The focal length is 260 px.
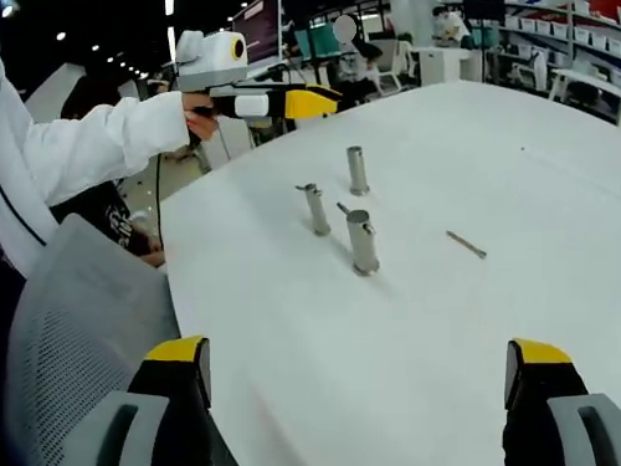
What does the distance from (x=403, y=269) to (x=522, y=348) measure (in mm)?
167

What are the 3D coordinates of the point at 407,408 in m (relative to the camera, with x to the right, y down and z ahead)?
(0.063, 0.123, 0.145)

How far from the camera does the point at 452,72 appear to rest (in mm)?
2540

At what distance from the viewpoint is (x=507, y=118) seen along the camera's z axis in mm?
464

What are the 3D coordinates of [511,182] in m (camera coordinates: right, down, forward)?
(0.281, -0.072, 0.290)

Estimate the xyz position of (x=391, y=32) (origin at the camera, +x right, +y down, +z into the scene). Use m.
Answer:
(1.490, -4.052, 4.017)

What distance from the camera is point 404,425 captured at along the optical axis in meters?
0.14

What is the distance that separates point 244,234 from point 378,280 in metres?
0.19

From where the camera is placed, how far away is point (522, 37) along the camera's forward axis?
247.8 cm

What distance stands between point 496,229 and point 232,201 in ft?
1.27

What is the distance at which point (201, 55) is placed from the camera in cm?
21.8

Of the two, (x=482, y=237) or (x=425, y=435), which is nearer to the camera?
(x=425, y=435)

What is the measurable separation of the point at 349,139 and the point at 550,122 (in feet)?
1.78

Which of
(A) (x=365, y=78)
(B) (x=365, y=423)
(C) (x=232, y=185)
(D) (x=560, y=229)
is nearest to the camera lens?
(B) (x=365, y=423)

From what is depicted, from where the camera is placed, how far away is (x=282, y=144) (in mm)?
579

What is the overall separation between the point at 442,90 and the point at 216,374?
3.187 feet

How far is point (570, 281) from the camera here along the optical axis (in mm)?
157

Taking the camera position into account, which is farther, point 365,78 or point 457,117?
point 365,78

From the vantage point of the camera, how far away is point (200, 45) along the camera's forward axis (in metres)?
0.21

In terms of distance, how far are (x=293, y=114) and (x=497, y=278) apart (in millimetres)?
255

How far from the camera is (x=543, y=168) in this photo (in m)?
0.29

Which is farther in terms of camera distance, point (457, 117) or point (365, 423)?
point (457, 117)

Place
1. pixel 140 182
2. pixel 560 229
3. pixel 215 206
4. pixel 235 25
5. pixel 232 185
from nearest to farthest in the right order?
1. pixel 560 229
2. pixel 215 206
3. pixel 232 185
4. pixel 235 25
5. pixel 140 182
